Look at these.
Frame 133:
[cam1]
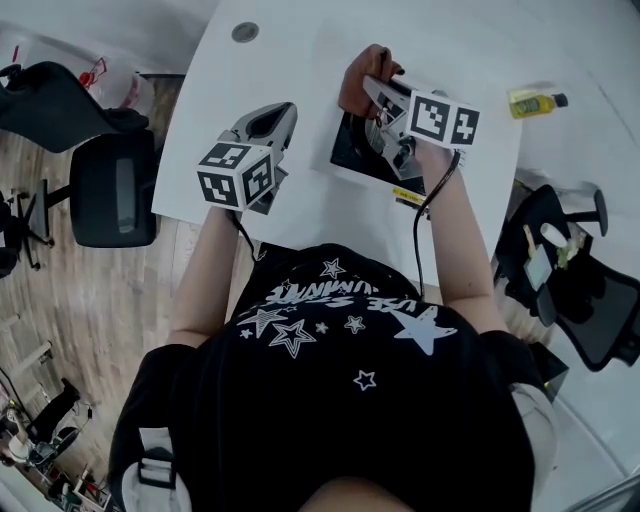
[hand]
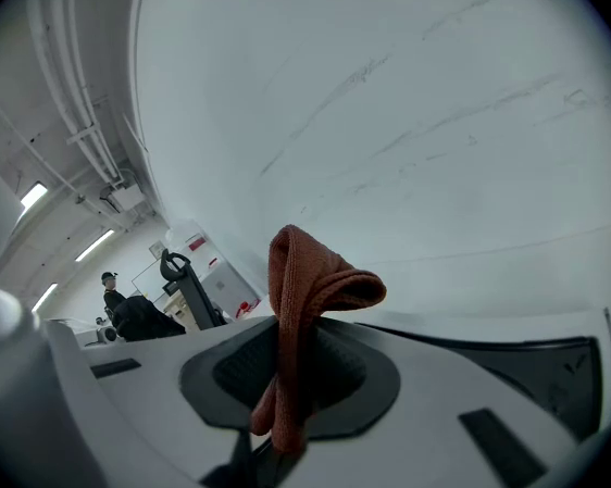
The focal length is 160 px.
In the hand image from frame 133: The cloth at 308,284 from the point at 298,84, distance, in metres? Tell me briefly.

Estimated: 0.297 m.

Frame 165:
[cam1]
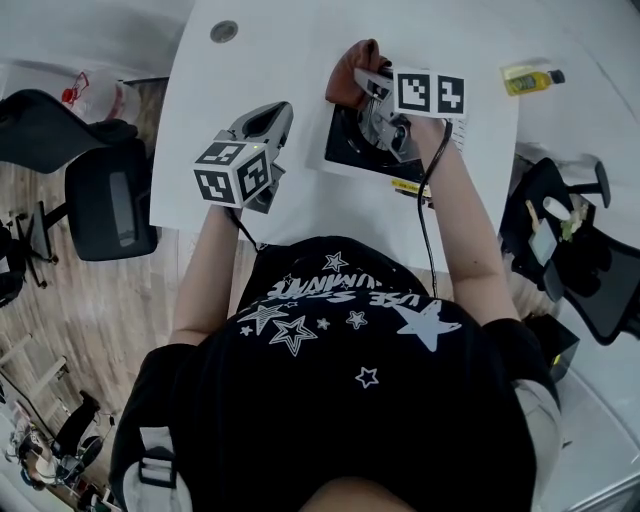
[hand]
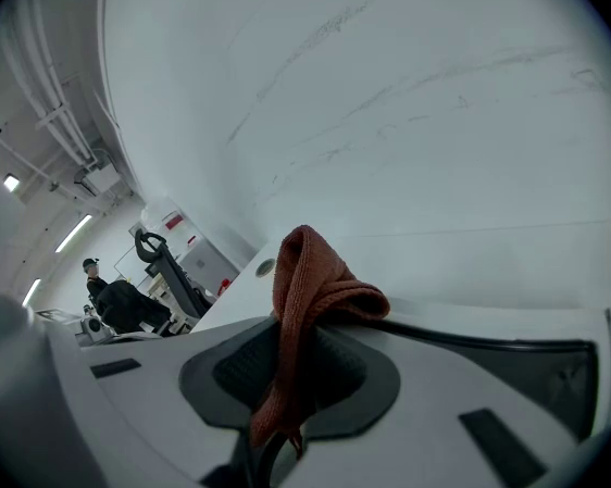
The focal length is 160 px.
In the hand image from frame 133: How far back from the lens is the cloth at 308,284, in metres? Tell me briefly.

I'd estimate 0.096 m.

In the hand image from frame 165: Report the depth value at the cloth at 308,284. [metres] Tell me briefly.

I'd estimate 0.093 m.

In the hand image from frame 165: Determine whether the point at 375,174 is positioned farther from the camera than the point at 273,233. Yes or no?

No.

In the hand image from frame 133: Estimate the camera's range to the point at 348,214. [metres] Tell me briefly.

That's 0.322 m.

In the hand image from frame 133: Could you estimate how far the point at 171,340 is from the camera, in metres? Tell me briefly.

0.057 m or so.

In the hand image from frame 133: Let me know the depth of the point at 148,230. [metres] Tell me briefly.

Close to 3.372 m.

